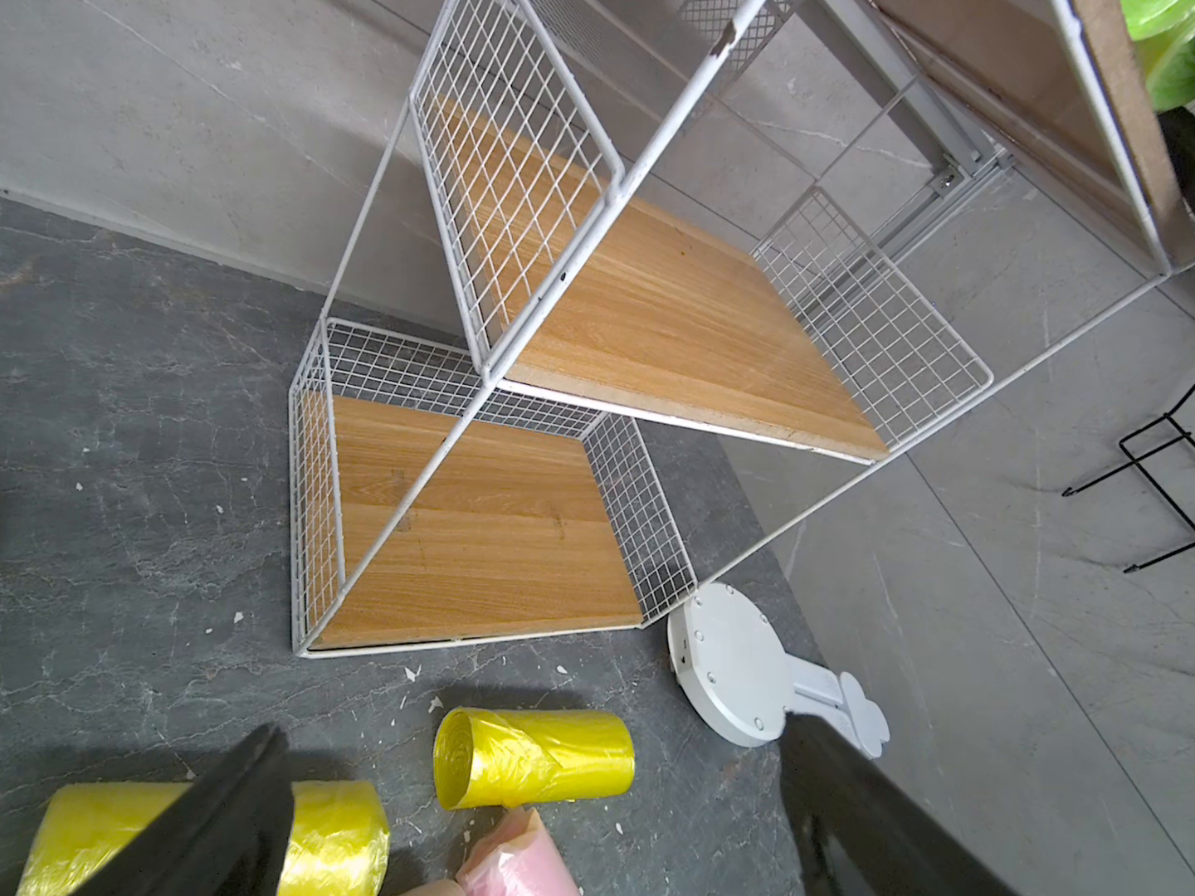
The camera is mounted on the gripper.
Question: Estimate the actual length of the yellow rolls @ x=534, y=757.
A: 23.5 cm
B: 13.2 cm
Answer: B: 13.2 cm

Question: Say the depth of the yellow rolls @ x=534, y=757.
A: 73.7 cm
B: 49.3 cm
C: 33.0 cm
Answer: C: 33.0 cm

